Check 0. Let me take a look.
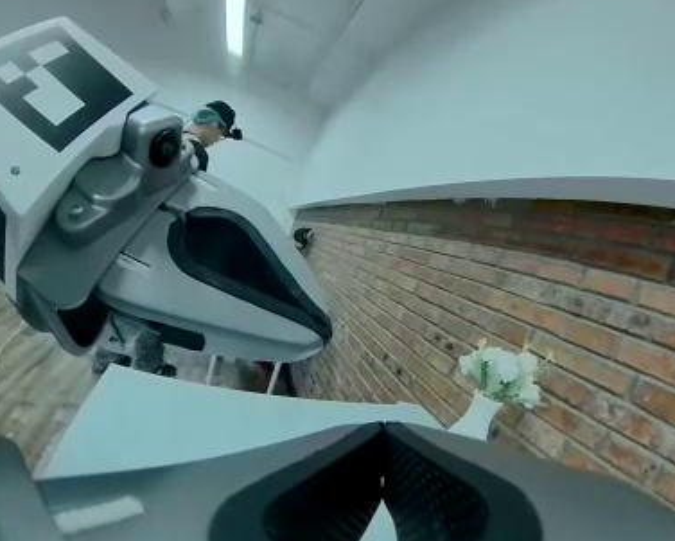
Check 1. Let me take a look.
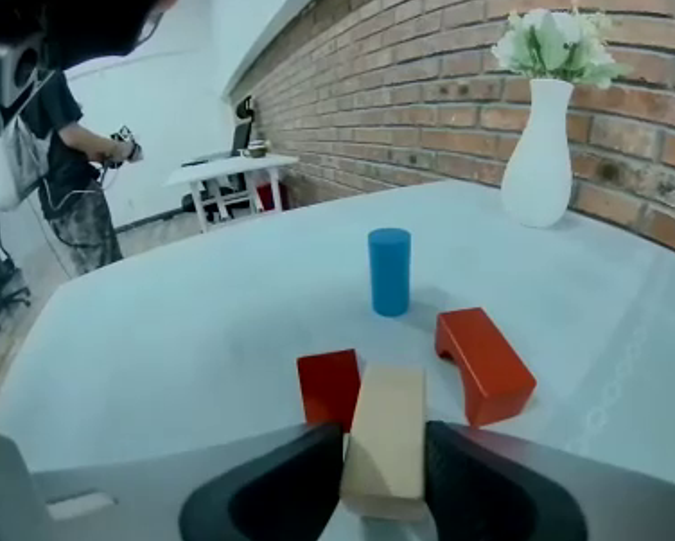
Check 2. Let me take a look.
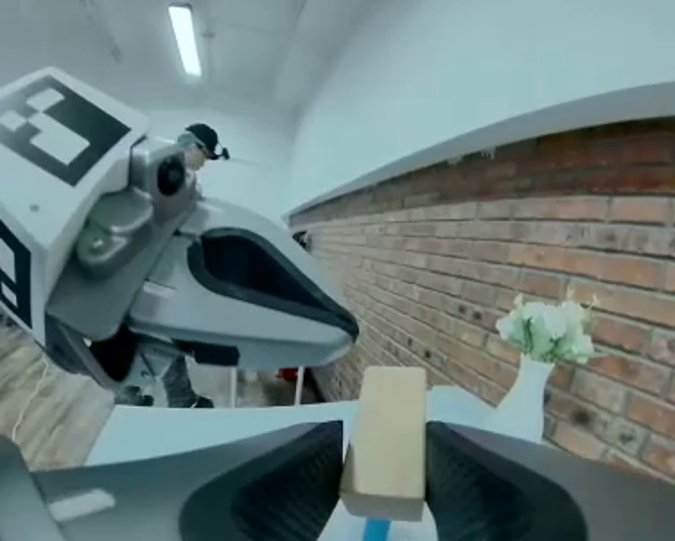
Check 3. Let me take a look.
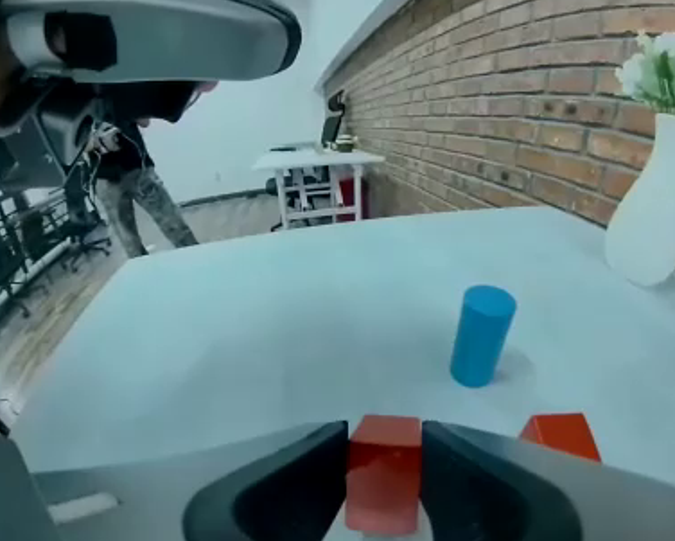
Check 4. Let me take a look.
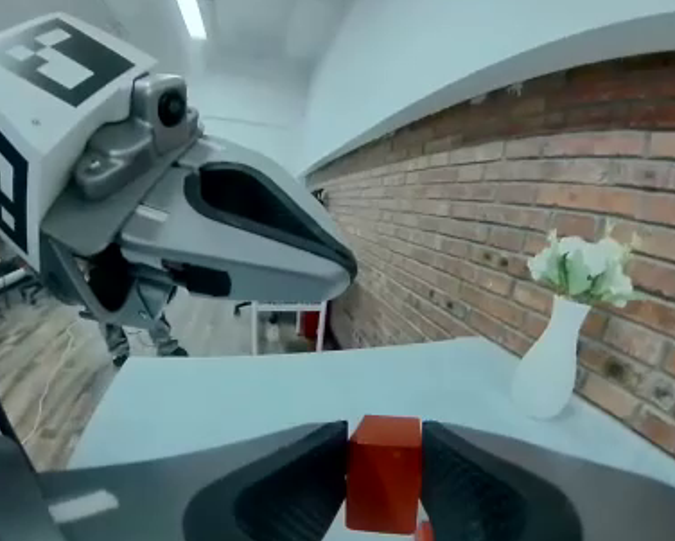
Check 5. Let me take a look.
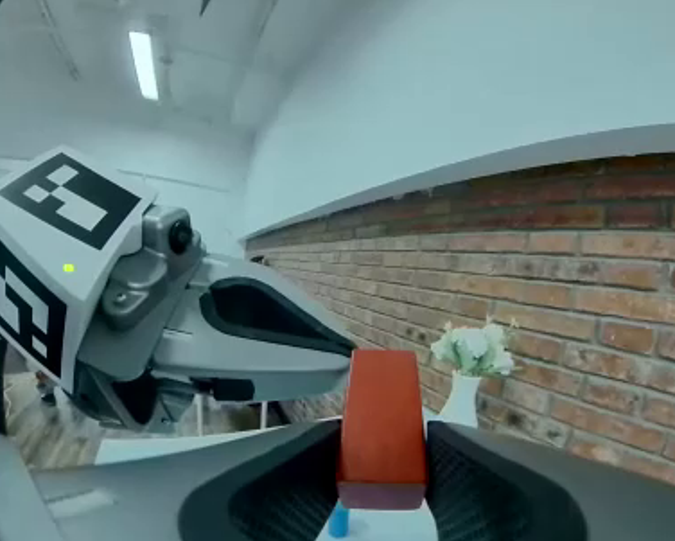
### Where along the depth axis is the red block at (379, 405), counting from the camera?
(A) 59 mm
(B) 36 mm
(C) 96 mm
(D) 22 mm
C

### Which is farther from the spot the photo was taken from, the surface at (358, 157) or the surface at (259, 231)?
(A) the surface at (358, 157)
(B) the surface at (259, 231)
B

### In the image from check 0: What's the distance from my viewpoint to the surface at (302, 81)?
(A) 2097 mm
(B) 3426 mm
B

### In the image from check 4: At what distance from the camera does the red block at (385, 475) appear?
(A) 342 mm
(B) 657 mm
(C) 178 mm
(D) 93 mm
D

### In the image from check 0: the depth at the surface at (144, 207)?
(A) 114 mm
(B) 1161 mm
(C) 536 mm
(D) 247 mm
A

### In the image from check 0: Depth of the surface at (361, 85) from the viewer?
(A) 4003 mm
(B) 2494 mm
B

